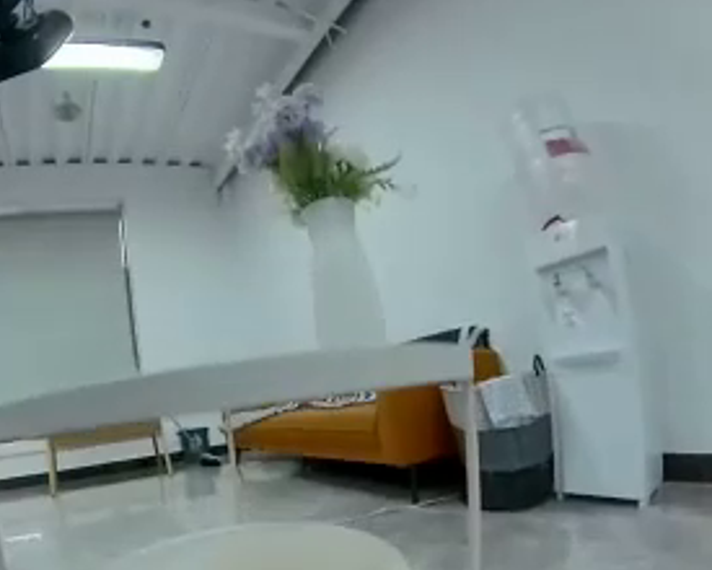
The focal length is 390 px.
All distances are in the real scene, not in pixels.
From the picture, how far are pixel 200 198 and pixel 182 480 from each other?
230.5 cm

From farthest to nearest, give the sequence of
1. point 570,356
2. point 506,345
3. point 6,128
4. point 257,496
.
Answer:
point 6,128
point 506,345
point 257,496
point 570,356

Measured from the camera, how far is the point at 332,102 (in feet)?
7.776

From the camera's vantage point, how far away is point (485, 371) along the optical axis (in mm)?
1523

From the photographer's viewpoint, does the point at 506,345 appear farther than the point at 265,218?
No

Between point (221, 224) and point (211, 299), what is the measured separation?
0.665 m

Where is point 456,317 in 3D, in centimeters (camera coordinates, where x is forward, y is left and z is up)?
(177.8, -43.5, -12.8)

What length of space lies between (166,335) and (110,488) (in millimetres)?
1266

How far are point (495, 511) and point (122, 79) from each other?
2884 mm

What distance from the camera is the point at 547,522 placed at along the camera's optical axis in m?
0.963

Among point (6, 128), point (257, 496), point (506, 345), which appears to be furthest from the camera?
point (6, 128)

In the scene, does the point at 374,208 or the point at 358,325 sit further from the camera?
the point at 374,208

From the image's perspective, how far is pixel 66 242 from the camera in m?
2.462

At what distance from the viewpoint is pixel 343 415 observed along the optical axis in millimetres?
1417

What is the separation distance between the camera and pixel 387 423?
124.0cm

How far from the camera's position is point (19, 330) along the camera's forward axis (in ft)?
6.781

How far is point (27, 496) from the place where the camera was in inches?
57.18

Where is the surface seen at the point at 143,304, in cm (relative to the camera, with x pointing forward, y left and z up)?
(262.8, 152.2, -7.2)

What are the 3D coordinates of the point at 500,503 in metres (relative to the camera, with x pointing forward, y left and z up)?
(1.082, -0.471, -0.609)

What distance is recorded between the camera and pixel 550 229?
1287 millimetres

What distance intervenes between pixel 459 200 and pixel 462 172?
120 millimetres

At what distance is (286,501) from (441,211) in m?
1.393

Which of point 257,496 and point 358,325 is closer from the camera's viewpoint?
point 358,325
